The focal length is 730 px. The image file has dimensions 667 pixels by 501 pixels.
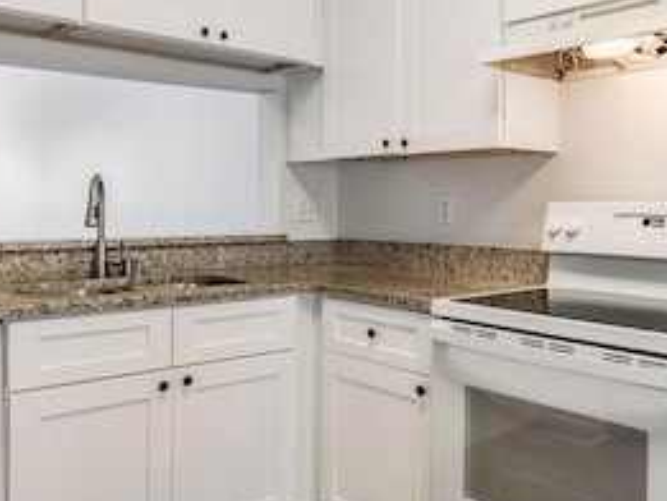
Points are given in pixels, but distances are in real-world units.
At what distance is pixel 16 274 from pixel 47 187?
4152 mm

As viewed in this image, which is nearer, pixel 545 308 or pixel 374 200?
pixel 545 308

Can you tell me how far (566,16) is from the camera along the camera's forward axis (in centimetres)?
206

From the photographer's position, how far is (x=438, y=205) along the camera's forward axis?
2918 mm

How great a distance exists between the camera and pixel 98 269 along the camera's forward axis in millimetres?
2644

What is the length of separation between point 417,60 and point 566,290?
3.10 ft

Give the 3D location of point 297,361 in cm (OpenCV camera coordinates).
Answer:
(-12, 38, 255)

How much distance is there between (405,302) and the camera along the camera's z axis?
218 cm

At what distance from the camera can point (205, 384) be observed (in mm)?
2334

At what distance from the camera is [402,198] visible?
308cm

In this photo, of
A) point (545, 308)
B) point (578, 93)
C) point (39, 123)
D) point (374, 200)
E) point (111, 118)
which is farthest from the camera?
point (39, 123)

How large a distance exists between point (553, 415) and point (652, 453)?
27 cm

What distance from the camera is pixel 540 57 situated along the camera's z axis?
225cm

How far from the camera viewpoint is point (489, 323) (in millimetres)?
1893

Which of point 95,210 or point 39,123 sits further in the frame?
point 39,123

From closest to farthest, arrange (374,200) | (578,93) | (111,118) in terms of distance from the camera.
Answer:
(578,93)
(374,200)
(111,118)

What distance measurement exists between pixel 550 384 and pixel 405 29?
4.68ft

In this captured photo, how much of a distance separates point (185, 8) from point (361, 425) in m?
1.56

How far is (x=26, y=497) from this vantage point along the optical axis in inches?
79.3

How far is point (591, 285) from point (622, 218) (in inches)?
9.3

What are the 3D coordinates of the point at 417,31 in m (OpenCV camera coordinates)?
(0.30, -0.78, 2.52)

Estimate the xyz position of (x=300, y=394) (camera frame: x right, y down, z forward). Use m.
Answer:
(-0.11, 0.50, 2.56)

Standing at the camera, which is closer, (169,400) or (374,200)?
(169,400)
